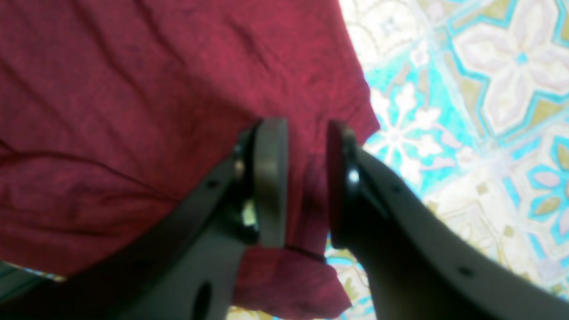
depth from camera for the t-shirt at (89, 99)
19.6 cm.
Please report the distance between the lens and the surface at (164, 231).
6.9 cm.
From this vantage point, how far off is the surface at (299, 248)?
19.6 cm.
Taking 46 cm as the threshold, is the surface at (67, 1) beyond it from the camera?
No.
How far does the surface at (562, 144) lie from the point of view of this shot?
18.1 cm.
how far between the t-shirt at (89, 99) and the surface at (420, 104)
21.0 cm.
